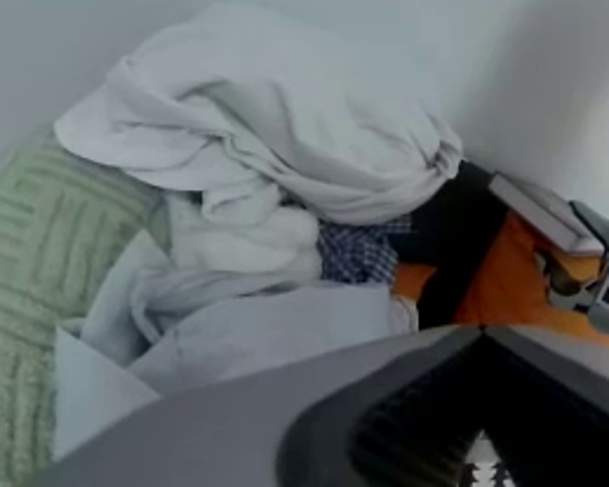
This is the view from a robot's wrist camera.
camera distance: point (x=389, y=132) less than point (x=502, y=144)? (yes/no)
Yes

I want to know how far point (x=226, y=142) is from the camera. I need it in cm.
32.1 centimeters

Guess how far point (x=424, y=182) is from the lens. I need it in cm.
37.9 centimeters

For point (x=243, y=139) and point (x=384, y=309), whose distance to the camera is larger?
Point (x=384, y=309)

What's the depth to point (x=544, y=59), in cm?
35.2 centimeters

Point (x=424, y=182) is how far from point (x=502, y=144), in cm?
19.9 centimeters

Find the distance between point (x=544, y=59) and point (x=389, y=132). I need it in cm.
25.7 centimeters

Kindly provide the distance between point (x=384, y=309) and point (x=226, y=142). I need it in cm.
21.8 centimeters

